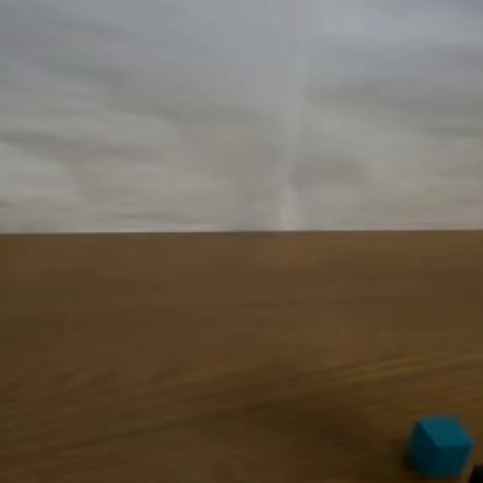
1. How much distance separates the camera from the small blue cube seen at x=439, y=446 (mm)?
335
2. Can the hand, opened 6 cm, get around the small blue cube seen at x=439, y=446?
Yep
